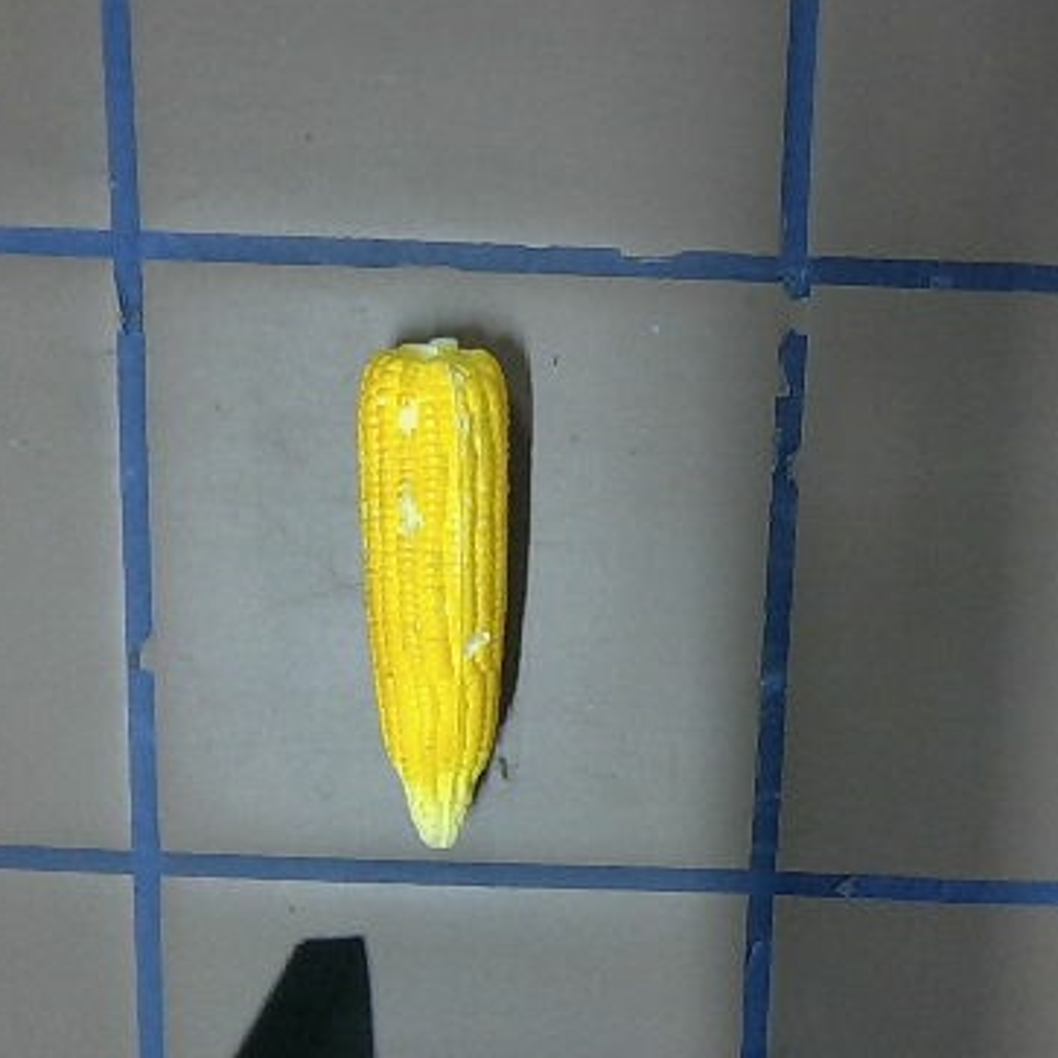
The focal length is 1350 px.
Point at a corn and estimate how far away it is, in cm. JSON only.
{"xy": [435, 403], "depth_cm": 44.4}
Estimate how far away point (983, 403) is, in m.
0.491
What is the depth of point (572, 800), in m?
0.521
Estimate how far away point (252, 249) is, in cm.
47.9
